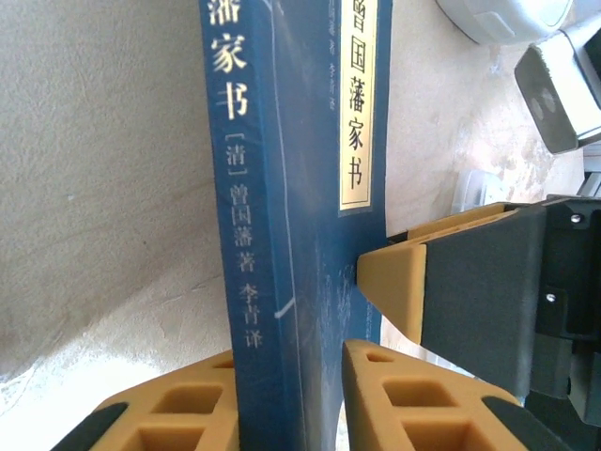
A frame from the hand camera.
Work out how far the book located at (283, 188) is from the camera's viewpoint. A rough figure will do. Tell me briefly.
6 cm, roughly.
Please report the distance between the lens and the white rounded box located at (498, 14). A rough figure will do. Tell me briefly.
Maybe 20 cm.
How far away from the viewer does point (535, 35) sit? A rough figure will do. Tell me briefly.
Looks like 21 cm.
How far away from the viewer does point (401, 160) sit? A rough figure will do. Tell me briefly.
It's about 19 cm away.
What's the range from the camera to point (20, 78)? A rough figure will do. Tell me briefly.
About 9 cm from the camera.
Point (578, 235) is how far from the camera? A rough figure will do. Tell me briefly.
I'd say 9 cm.
